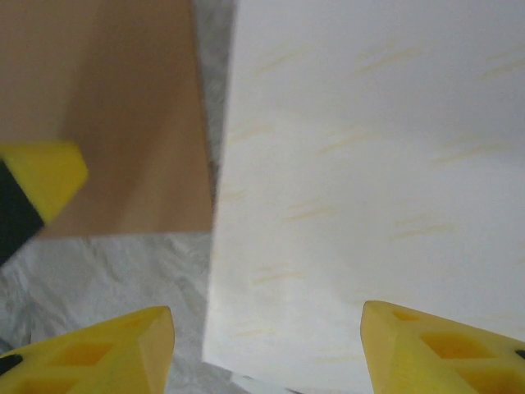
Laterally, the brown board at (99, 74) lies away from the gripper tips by 6 inches to the left.
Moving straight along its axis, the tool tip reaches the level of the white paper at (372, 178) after 4 inches.
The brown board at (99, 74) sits 11 inches from the camera.
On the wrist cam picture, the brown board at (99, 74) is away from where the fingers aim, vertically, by 2 inches up.
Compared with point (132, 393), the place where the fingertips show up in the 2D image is higher.
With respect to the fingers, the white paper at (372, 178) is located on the right.
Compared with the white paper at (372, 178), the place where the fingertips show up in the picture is lower.
